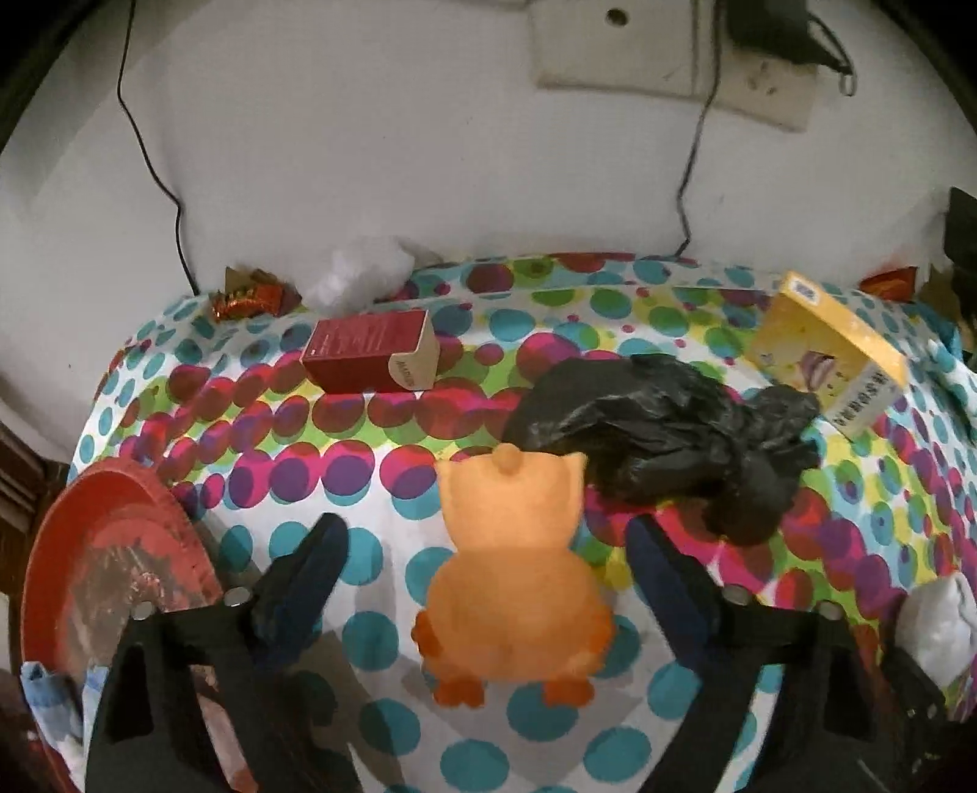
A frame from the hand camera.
So to get the orange plastic animal toy to the small box near column 381, row 354, are we moving it closer to the camera or farther from the camera?
A) closer
B) farther
B)
To get to the orange plastic animal toy, what vertical direction in the photo does the small box near column 381, row 354 need to move in?
A) up
B) down
B)
Would the small box near column 381, row 354 be too wide for fingers opened to 2 cm?
A) Yes
B) No
A)
